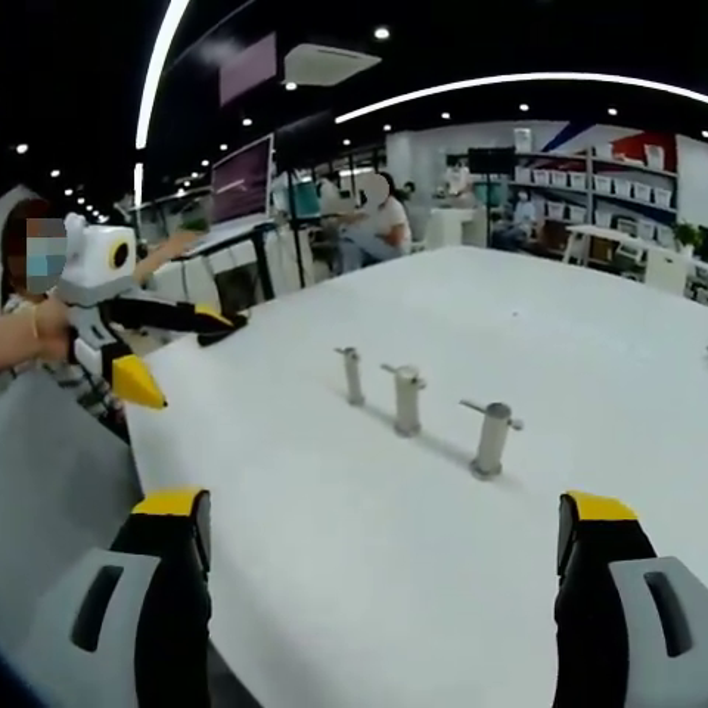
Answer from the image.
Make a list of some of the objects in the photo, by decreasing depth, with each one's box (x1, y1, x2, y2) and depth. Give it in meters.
1. white storage bin: [546, 201, 565, 220]; 4.132 m
2. white storage bin: [568, 205, 586, 224]; 3.875 m
3. computer monitor: [211, 134, 273, 226]; 0.731 m

